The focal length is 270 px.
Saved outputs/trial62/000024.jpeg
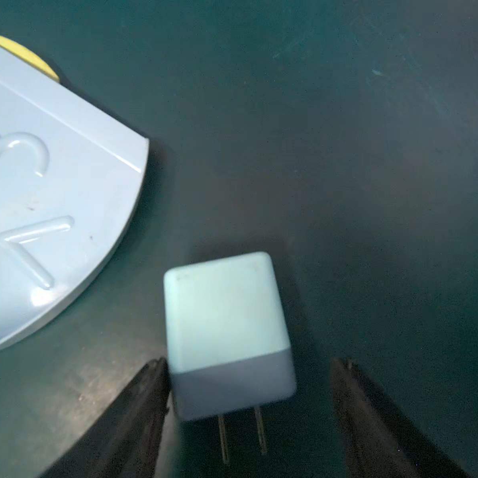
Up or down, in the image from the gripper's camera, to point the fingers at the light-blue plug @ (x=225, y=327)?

up

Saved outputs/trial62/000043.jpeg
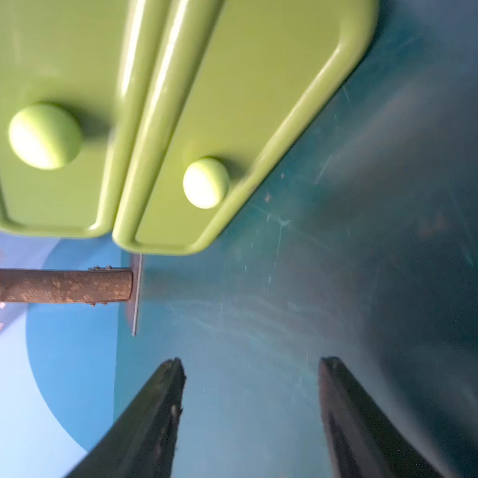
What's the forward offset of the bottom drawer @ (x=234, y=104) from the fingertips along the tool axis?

63 millimetres

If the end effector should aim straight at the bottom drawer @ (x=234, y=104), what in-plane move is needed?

left by 9 millimetres, up by 82 millimetres

